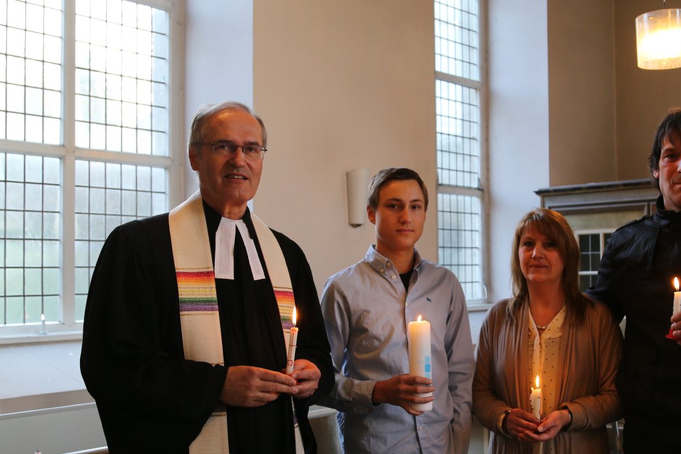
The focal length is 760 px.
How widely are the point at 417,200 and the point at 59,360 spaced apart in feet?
9.19

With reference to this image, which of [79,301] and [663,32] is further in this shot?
[663,32]

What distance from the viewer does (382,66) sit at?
573cm

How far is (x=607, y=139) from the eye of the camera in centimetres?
786

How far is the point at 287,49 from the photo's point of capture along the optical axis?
5058 millimetres

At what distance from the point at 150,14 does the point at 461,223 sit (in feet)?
11.7

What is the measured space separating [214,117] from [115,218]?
3.17m

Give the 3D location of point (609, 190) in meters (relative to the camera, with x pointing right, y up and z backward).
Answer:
(2.34, 0.32, -6.40)

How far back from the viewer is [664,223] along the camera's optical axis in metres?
1.97

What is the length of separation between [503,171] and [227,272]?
19.3 ft

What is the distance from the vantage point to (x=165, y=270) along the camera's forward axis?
6.43ft

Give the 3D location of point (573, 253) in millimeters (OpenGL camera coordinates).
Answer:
(712, -79, -2259)

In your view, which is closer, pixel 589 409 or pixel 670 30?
pixel 589 409

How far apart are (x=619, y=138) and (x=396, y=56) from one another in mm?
3298

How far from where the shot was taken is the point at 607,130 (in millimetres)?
7879

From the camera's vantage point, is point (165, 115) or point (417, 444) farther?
point (165, 115)

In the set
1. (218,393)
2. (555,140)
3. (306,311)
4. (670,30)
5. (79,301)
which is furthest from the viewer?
(555,140)

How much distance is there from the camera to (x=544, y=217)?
7.30ft

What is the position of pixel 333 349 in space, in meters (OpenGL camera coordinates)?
(-0.02, -0.38, -2.38)

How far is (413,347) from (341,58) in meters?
4.03

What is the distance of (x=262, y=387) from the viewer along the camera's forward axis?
1740 mm

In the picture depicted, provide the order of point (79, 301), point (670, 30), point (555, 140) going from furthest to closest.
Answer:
point (555, 140) → point (670, 30) → point (79, 301)

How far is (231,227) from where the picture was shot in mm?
2065
